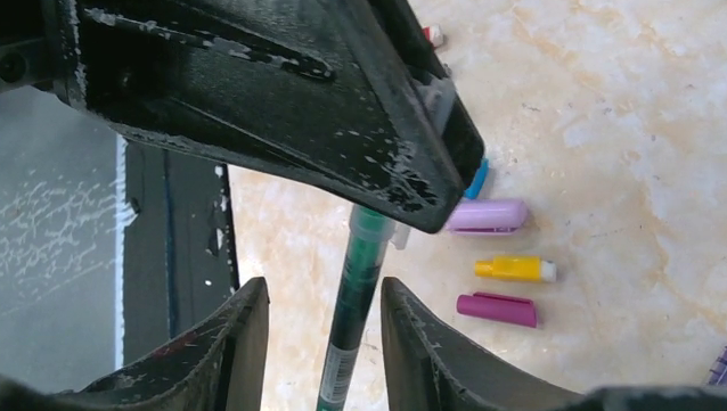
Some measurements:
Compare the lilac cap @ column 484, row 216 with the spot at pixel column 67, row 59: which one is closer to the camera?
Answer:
the spot at pixel column 67, row 59
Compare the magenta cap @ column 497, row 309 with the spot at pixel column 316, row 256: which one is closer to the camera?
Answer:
the magenta cap @ column 497, row 309
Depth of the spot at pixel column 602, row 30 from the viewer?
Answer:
29.6 cm
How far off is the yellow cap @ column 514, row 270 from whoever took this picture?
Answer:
26.1 cm
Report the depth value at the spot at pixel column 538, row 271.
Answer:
25.5 cm
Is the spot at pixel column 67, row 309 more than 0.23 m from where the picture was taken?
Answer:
yes
